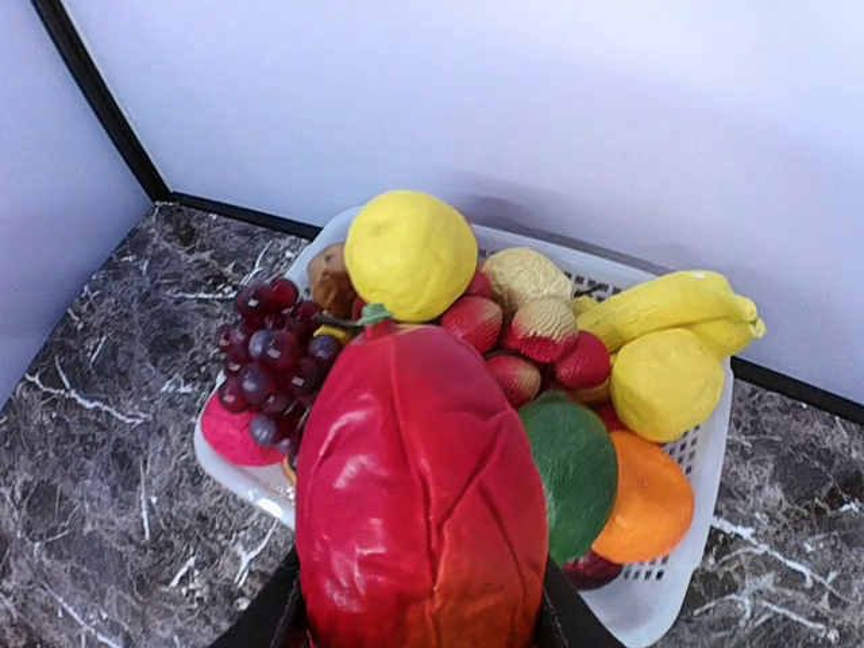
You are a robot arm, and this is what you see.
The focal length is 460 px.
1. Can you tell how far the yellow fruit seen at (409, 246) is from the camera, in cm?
Depth: 23.8 cm.
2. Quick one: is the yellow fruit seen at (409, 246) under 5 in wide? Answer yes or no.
yes
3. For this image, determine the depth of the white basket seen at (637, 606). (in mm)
Its depth is about 223 mm.
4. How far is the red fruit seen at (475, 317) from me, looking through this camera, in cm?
Maybe 27.0 cm.
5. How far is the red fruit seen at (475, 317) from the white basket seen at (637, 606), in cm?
Around 20.7 cm, point to point.
